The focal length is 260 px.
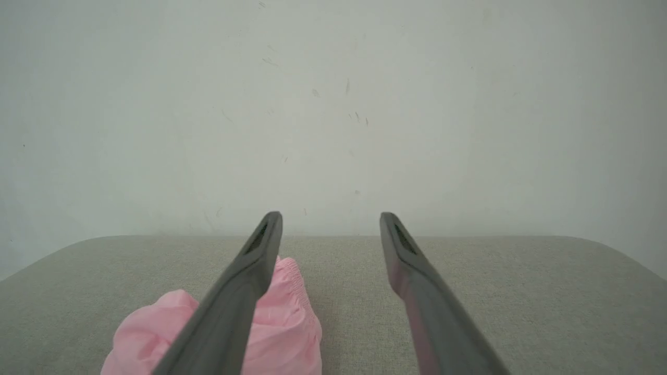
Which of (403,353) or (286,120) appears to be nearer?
(403,353)

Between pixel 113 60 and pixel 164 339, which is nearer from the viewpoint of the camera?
pixel 164 339

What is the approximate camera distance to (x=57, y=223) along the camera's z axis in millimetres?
772

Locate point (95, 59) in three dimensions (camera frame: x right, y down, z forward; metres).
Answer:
(-0.523, -0.285, 0.547)

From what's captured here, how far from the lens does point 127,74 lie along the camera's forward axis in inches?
21.61

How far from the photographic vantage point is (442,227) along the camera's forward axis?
0.57 metres

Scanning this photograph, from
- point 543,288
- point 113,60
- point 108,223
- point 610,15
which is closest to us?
point 543,288

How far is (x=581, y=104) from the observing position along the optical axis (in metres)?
0.44

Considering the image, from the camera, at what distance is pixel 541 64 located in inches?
16.77

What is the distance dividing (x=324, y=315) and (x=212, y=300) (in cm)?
24.8

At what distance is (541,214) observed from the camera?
0.53 metres

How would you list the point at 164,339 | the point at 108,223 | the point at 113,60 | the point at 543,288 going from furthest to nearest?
the point at 108,223
the point at 113,60
the point at 543,288
the point at 164,339

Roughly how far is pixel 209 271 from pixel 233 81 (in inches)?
14.47

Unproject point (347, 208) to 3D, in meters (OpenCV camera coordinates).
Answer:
(0.038, 0.049, 0.592)

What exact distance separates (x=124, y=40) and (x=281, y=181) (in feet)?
1.45

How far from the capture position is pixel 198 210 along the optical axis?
2.170ft

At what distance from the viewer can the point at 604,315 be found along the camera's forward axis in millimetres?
259

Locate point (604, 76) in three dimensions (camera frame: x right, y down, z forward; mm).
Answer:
(471, -191, 416)

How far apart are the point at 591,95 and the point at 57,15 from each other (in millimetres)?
1087

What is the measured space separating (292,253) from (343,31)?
0.40 metres

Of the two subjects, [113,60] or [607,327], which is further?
[113,60]

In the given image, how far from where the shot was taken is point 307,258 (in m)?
0.41

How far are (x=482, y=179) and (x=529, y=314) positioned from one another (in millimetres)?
309
